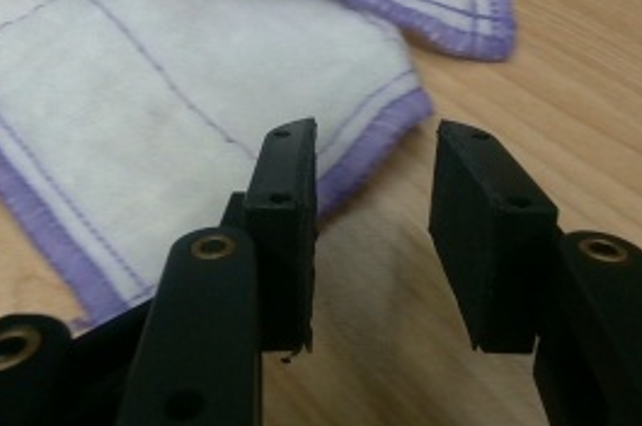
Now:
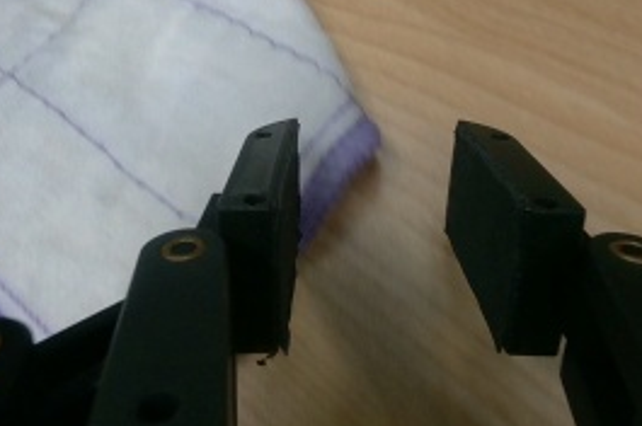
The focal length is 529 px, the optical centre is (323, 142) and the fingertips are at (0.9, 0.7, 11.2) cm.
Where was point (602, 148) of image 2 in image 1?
[594, 134]
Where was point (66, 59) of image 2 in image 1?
out of view
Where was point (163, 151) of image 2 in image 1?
[220, 81]
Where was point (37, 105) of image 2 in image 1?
[101, 16]
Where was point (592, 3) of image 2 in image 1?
[595, 2]
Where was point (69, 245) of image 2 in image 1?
[117, 151]
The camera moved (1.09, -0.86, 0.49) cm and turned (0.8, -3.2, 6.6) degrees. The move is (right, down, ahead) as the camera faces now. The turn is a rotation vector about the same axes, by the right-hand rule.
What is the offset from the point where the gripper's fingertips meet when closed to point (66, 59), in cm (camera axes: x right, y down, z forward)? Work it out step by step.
Match in image 1: out of view, so can't triangulate
Depth ≈ 14.9 cm
Right of the camera = (x − centre x) × depth / focal length = (66 − 323) × 14.9 / 529 = -7.2 cm
Down from the camera = (y − centre y) × depth / focal length = (59 − 142) × 14.9 / 529 = -2.3 cm
From the fingertips = (right, down, depth) − fingertips = (-7.2, -2.3, 14.9) − (0.9, 0.7, 11.2) = (-8.1, -3.0, 3.7) cm
Between the fingers? no
